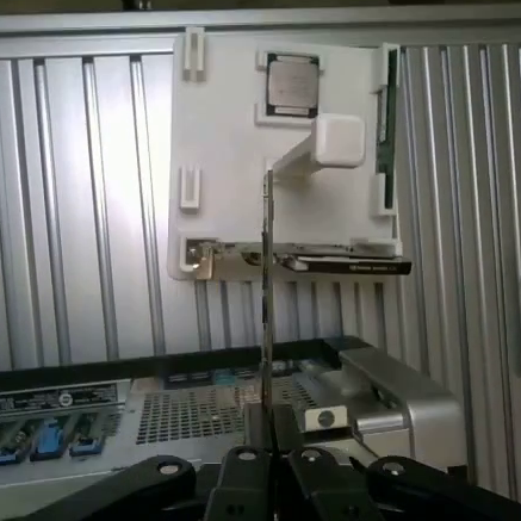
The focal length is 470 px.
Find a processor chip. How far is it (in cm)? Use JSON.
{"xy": [291, 73], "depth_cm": 39.2}
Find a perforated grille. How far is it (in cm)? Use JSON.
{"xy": [206, 410], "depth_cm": 30.1}
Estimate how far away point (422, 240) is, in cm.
42.9
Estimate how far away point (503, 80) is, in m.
0.440
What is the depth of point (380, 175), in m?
0.393
